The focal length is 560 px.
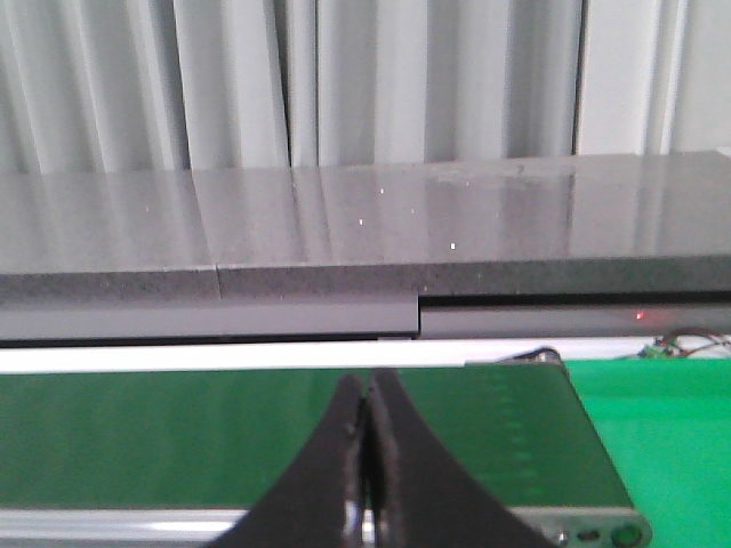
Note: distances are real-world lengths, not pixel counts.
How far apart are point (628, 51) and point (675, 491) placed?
2.887 ft

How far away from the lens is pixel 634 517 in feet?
0.983

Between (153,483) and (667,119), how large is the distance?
42.77 inches

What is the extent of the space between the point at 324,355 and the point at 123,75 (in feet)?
2.649

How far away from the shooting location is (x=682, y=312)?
2.013 feet

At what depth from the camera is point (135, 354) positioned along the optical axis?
2.123 feet

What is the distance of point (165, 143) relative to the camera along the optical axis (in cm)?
114.4

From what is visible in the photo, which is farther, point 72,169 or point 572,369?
point 72,169

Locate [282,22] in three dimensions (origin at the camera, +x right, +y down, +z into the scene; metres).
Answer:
(-0.147, -0.444, 1.054)

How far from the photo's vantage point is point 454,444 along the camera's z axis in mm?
359

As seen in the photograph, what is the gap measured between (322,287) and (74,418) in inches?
10.80

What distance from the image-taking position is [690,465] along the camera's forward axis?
0.425 m

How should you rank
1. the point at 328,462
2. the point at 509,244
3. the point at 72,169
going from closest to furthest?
the point at 328,462 → the point at 509,244 → the point at 72,169

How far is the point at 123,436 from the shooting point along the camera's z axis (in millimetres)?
385

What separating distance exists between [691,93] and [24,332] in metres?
1.155

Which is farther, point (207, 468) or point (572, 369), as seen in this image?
point (572, 369)

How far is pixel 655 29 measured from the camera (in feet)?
3.332

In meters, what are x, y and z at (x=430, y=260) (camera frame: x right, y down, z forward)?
(0.073, 0.000, 0.598)

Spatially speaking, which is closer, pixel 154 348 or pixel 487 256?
pixel 487 256

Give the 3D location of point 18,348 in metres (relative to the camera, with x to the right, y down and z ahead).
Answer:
(-0.412, 0.106, 0.682)

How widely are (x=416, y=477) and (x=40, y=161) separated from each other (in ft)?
4.351

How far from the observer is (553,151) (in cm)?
111.6

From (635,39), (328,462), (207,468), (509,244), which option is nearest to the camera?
(328,462)
